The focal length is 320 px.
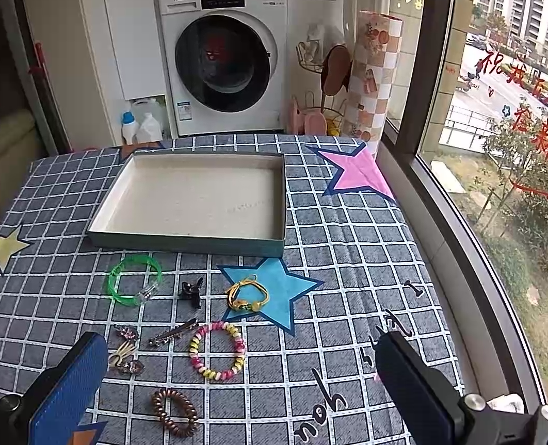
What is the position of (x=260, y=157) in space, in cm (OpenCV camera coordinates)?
(-2.3, -11.7, 56.1)

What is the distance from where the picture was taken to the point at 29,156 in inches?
45.29

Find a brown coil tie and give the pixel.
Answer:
[175, 411]

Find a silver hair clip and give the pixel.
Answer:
[173, 332]

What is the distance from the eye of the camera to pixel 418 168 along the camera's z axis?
4.203ft

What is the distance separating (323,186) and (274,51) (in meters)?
1.146

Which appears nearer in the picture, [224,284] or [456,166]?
[224,284]

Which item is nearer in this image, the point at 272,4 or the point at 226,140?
the point at 226,140

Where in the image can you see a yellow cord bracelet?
(247, 294)

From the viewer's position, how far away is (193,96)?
4.851 feet

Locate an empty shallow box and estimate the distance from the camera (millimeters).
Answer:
[197,202], 502 millimeters

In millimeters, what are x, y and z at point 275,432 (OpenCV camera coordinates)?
(6, 211, 270)

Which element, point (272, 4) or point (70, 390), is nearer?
point (70, 390)

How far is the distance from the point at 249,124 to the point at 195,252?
4.500 ft

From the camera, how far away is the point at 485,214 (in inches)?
39.28

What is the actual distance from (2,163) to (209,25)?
3.500 ft

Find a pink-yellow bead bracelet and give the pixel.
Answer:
(216,352)

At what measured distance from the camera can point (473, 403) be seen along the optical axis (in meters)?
0.065

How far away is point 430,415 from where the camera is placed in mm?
68

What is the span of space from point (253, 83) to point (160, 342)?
4.112ft

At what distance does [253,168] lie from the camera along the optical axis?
1.882 feet

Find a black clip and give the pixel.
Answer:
(191, 291)

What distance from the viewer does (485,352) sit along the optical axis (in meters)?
0.793
